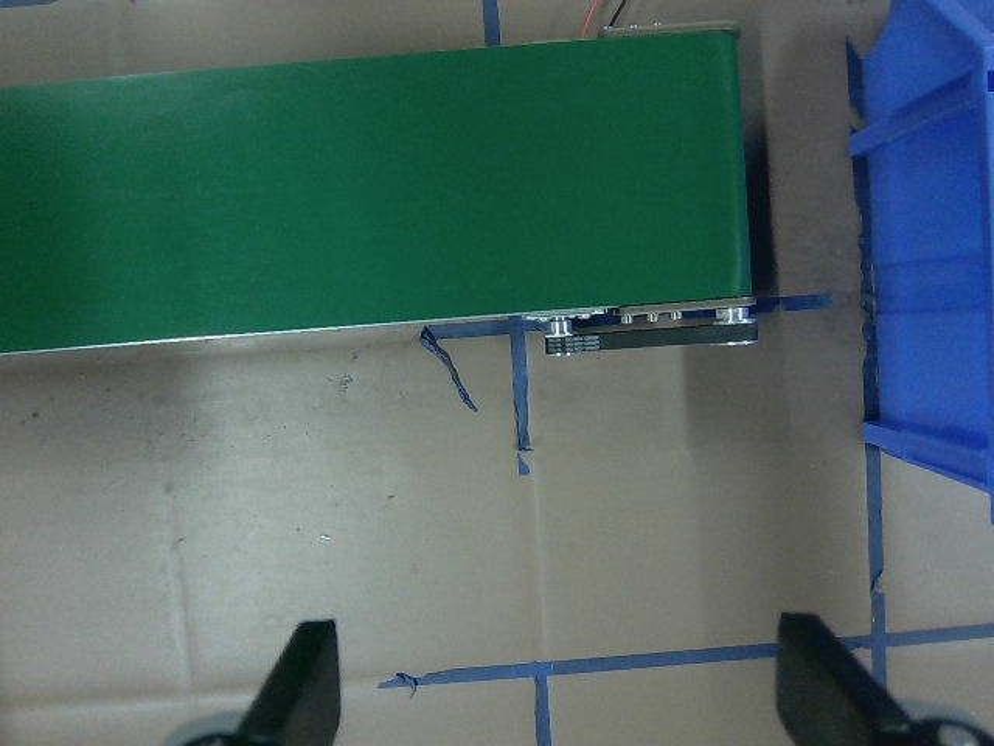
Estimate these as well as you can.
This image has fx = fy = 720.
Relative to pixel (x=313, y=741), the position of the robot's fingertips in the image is higher.
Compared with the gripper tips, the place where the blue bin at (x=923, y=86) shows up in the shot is higher.
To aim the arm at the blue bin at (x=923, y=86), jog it 22 cm to the right and 19 cm up.
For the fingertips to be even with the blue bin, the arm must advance 26 cm.
